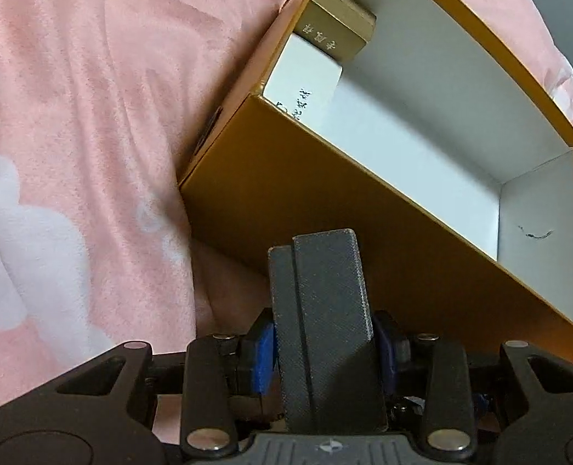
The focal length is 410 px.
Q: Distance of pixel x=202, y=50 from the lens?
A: The camera is 22.9 cm from pixel x=202, y=50.
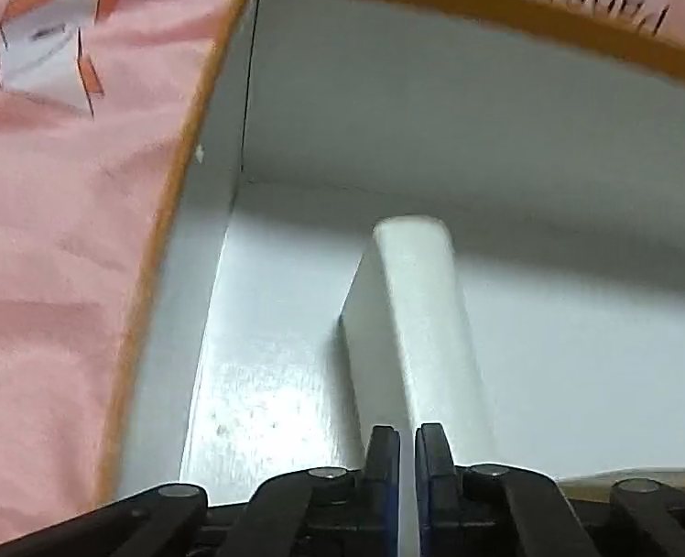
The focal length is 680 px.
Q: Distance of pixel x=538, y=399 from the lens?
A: The camera is 25.6 cm from pixel x=538, y=399.
